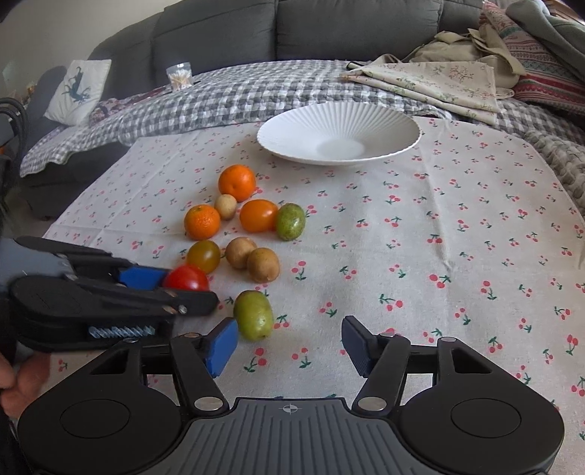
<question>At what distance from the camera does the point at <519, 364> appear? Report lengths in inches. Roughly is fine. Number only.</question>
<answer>5</answer>
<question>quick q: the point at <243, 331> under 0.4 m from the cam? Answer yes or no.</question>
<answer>Yes.</answer>
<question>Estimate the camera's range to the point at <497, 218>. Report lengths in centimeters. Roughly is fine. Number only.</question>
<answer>23</answer>
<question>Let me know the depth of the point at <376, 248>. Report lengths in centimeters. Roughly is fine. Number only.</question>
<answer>23</answer>
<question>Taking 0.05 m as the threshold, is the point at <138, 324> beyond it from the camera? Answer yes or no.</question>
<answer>Yes.</answer>
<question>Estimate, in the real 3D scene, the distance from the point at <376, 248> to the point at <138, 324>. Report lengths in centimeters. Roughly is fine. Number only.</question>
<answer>19</answer>
